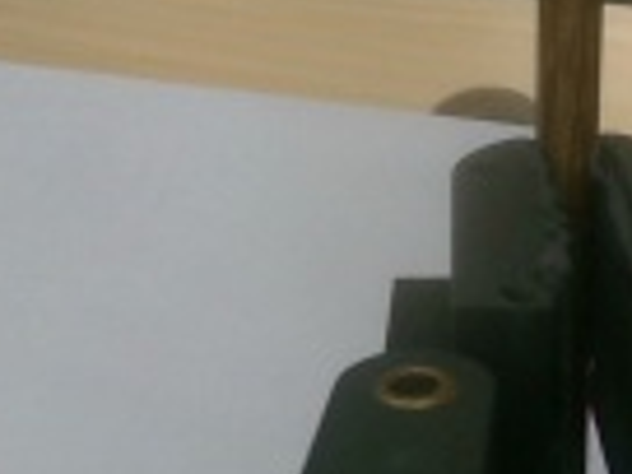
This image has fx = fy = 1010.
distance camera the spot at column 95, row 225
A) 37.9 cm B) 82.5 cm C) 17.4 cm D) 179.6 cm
A
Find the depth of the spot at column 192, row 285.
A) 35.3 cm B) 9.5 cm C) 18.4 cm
A
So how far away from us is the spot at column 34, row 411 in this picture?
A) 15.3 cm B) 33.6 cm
B
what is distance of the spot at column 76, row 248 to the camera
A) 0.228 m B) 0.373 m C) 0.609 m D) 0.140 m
B
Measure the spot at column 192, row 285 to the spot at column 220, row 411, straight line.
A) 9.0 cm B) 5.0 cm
B
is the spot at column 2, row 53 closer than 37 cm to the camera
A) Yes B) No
B
